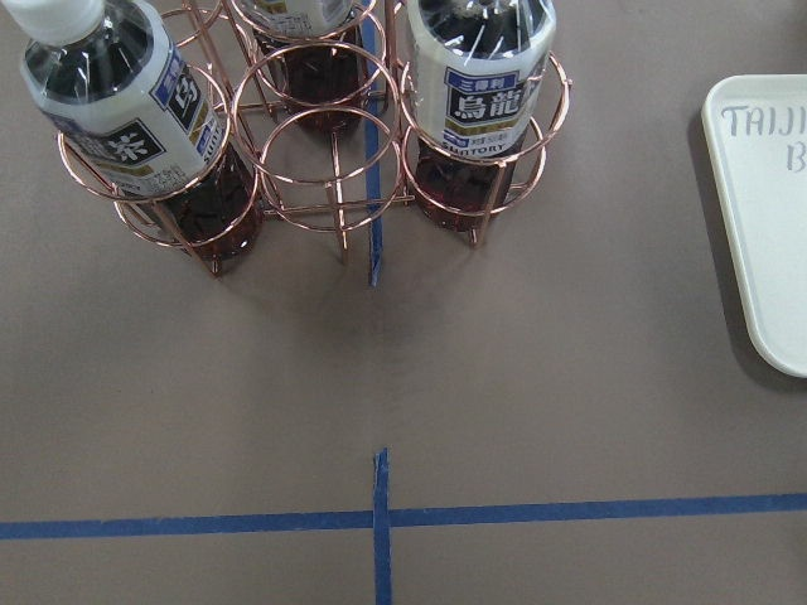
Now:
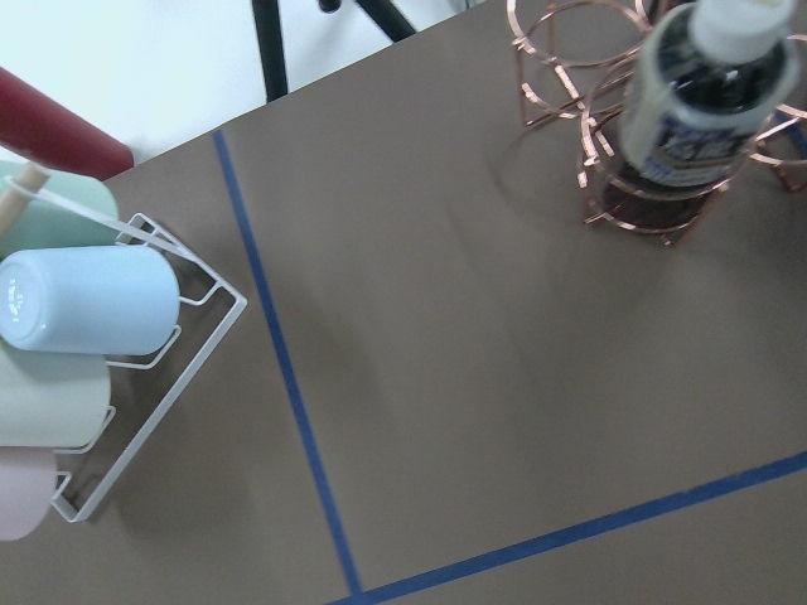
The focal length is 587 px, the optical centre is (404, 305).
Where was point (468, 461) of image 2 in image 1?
out of view
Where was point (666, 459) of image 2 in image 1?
[102, 481]
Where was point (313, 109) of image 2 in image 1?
out of view
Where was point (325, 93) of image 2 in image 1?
out of view
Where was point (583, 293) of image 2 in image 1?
[116, 289]
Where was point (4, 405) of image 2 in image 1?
out of view
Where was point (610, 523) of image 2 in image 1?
[15, 530]
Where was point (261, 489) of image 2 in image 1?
out of view
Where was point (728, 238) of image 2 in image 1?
[270, 287]
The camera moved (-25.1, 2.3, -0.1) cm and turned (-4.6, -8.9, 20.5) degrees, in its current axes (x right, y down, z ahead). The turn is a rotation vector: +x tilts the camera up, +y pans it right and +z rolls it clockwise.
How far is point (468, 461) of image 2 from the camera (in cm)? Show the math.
In image 1: out of view, so can't triangulate
Estimated depth ≈ 41.0 cm
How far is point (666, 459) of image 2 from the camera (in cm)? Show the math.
In image 1: (102, 481)
Lens distortion: small
Without the rotation = (102, 481) rotated by (4.6, 8.9, -20.5) degrees = (278, 495)
Shift in x = 278 − 666 = -388 px
Pixels from centre = 278 − 404 = -126 px
Depth = (focal length × move right − pixels from centre × move ahead) ÷ shift = (587 × (-25.1) − (-126) × (-0.1)) ÷ (-388) = (-14733.7 − 12.6) ÷ (-388) = -14746.3 ÷ (-388) = 38.0 cm
